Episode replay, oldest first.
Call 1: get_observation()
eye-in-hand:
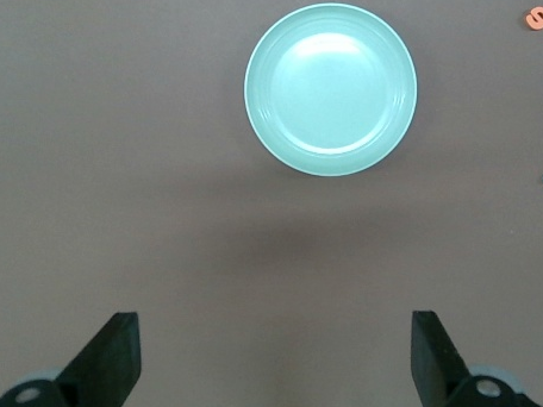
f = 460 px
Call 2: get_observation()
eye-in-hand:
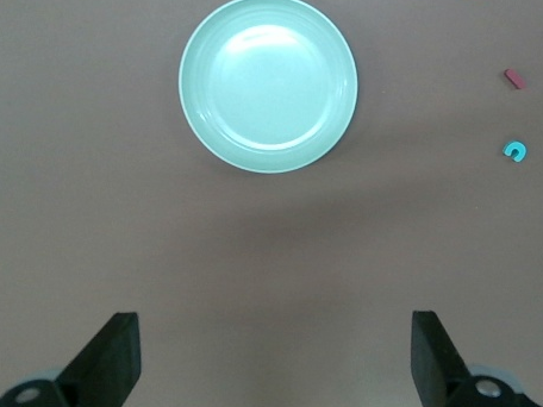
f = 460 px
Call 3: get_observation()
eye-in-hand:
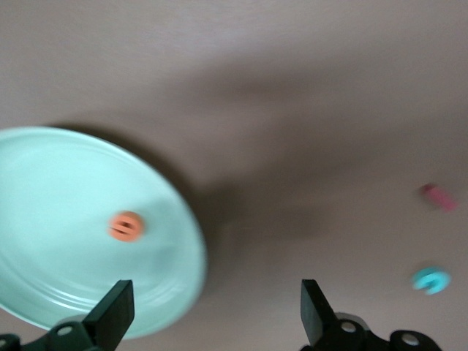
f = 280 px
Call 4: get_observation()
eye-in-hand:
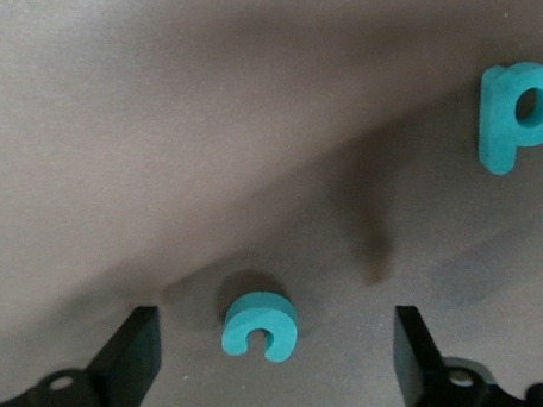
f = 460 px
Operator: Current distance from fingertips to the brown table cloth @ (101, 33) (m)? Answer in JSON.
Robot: {"answer_m": 0.111}
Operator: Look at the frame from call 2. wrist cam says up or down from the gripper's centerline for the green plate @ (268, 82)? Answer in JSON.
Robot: {"answer": "up"}
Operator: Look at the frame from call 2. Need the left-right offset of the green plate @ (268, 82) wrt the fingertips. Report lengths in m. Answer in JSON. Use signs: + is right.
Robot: {"right_m": -0.033}
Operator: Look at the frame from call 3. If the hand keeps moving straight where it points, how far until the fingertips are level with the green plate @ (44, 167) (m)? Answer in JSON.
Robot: {"answer_m": 0.050}
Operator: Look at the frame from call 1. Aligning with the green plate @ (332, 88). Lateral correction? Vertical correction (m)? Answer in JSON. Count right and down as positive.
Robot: {"right_m": 0.041, "down_m": -0.097}
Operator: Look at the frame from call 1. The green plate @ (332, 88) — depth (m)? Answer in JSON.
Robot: {"answer_m": 0.545}
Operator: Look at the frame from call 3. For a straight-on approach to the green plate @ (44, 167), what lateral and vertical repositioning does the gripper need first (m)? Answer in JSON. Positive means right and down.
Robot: {"right_m": -0.132, "down_m": -0.066}
